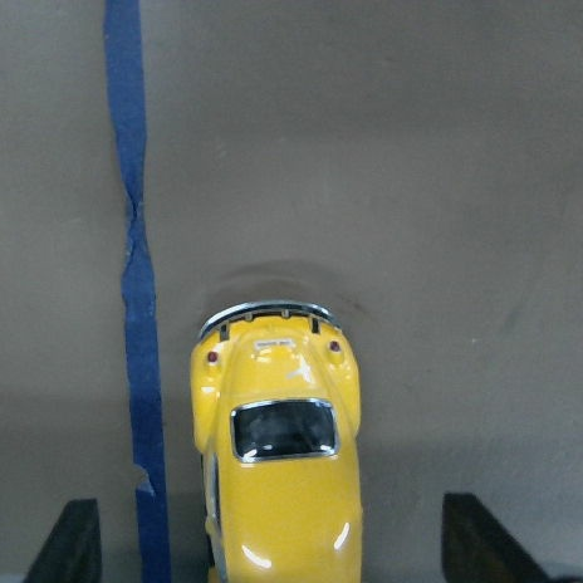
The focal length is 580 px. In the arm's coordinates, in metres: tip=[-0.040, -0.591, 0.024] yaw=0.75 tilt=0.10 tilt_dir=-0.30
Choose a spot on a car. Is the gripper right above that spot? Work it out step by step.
Car: pixel (275, 390)
Spot straight below the gripper: (266, 512)
Error right in the picture ≈ 0.002 m
Error up in the picture ≈ 0.038 m
Picture right, in the arm's axes = (cos(yaw), sin(yaw)) = (cos(0.75), sin(0.75)) = (0.732, 0.682)
Picture up, in the arm's axes = (-sin(yaw), cos(yaw)) = (-0.682, 0.732)
Move = error right × picture right + error up × picture up = 0.002 × (0.732, 0.682) + 0.038 × (-0.682, 0.732) = (-0.024, 0.029) m
New position = tip + move = (-0.040, -0.591) + (-0.024, 0.029) = (-0.064, -0.562) m
Distance to move = √((-0.024)² + 0.029²) = 0.038 m
Lined up (within 0.02 m)? 0.038 ≥ 0.02, so no
